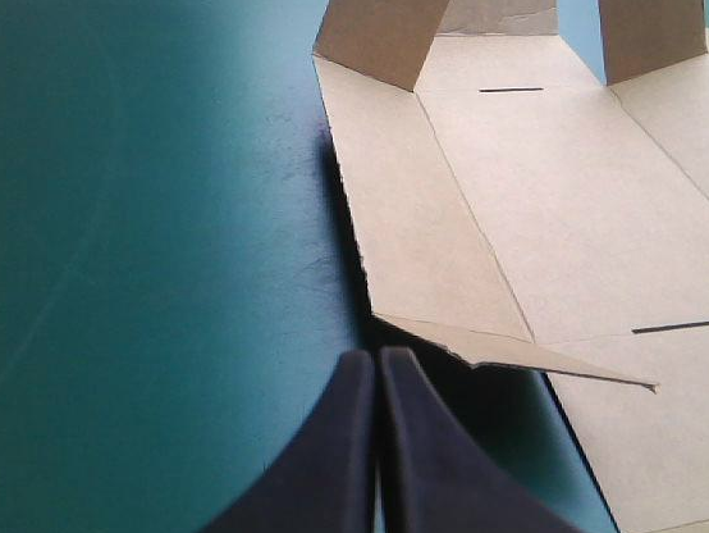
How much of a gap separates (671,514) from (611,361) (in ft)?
0.259

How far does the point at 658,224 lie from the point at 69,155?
0.394 meters

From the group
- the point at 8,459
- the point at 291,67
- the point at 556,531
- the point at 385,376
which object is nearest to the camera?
the point at 556,531

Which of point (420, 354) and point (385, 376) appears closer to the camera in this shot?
point (385, 376)

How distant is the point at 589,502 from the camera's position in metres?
0.276

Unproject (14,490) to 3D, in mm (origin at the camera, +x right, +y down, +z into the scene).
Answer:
(-139, 91, 272)

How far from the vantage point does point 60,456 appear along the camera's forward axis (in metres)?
0.284

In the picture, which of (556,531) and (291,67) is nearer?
(556,531)

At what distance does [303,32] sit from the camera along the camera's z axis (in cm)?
59.6

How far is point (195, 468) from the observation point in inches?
11.16

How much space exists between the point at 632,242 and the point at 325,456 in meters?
0.364

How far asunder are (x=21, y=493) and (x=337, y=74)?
1.139ft

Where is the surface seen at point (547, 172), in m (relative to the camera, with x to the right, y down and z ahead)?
(0.138, -0.067, 0.447)

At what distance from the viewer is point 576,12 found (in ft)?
2.192

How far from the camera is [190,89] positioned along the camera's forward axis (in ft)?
1.664

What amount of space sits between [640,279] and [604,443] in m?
0.119

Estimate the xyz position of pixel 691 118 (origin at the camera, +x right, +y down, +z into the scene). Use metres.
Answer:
(0.273, -0.120, 0.505)

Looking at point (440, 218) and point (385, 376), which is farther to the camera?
point (440, 218)

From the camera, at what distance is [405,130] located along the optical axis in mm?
467

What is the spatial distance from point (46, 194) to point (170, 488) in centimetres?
22.1

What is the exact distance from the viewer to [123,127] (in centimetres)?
46.2

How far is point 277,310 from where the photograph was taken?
349 mm

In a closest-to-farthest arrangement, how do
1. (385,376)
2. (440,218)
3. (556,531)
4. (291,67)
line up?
(556,531)
(385,376)
(440,218)
(291,67)
